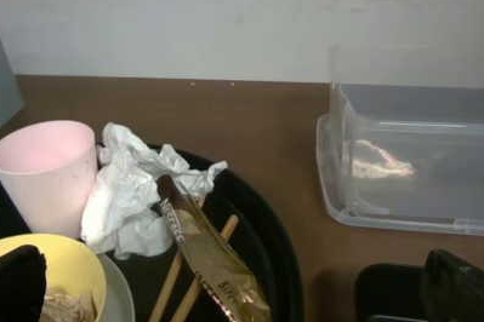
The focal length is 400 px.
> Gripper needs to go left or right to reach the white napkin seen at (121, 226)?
Left.
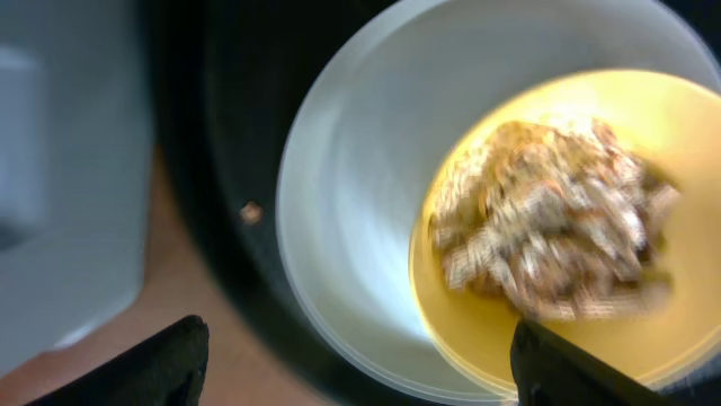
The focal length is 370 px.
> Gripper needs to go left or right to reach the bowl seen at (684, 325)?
Right.
